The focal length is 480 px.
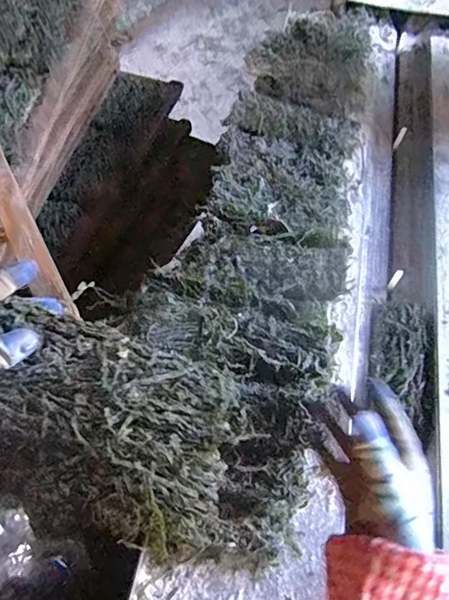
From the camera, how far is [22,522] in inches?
48.35

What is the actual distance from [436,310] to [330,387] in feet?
1.056

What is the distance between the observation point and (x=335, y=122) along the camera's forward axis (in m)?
0.914

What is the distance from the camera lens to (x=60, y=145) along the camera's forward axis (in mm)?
893

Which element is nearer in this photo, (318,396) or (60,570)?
(318,396)

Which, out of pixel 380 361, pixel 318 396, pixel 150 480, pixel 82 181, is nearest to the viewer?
pixel 150 480

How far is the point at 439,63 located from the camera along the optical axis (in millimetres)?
1130

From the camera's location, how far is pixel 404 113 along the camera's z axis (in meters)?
1.056

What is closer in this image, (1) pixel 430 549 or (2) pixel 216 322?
(1) pixel 430 549

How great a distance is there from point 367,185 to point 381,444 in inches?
24.87

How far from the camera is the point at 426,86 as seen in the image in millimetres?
1076

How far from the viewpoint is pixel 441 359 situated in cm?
68.5

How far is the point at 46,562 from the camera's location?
1.197 metres

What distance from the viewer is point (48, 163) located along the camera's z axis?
2.808ft

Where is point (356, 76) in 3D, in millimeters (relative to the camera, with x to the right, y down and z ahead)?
(276, -465, 1057)

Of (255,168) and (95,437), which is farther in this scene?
(255,168)

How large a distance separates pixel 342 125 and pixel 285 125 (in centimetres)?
11.2

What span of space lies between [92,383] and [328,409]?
25.2 centimetres

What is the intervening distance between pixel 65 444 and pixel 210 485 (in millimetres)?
114

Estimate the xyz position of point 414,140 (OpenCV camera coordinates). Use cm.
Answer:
(37.9, -31.7, 100.4)

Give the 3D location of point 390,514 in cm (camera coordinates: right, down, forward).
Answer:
(12.5, 16.2, 35.5)

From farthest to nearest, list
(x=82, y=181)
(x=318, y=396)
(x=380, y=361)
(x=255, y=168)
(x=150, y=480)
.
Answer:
(x=82, y=181) → (x=255, y=168) → (x=380, y=361) → (x=318, y=396) → (x=150, y=480)

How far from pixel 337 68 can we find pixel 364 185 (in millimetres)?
309
